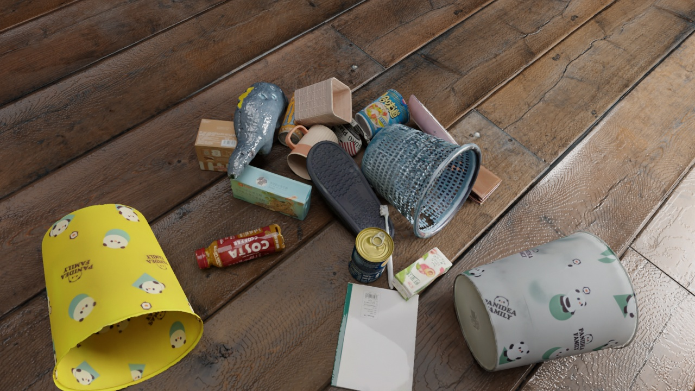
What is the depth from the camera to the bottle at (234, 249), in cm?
101.7
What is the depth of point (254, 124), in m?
1.065
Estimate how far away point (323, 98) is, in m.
1.115
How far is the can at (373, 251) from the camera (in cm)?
100.6
